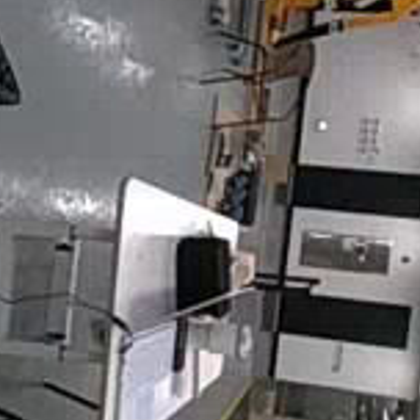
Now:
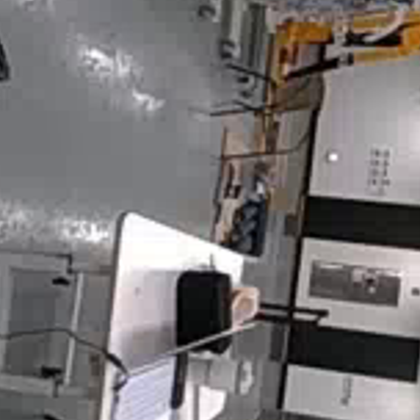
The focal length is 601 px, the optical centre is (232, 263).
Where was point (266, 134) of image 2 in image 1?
[257, 102]
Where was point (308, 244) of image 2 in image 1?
[298, 213]
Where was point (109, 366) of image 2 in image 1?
[114, 329]
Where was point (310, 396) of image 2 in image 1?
[302, 364]
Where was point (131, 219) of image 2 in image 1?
[133, 184]
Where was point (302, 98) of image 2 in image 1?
[292, 65]
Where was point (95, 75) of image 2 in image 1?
[86, 43]
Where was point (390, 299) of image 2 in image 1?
[380, 267]
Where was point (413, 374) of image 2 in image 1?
[402, 341]
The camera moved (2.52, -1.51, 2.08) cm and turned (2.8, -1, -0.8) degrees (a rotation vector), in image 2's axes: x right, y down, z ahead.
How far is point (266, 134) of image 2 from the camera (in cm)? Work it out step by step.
Match in image 1: (257, 102)
Lens distortion: small
Corrected for the turn = (257, 102) rotated by (-2.8, 1, 0.8) degrees = (269, 133)
Parallax in x = 269 - 266 = 3 px, too small to triangulate
Estimated depth ≈ 572.2 cm
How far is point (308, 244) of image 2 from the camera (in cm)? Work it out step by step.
Match in image 1: (298, 213)
Lens distortion: small
Corrected for the turn = (298, 213) rotated by (-2.8, 1, 0.8) degrees = (309, 243)
Parallax in x = 309 - 308 = 1 px, too small to triangulate
Estimated depth ≈ 967.2 cm
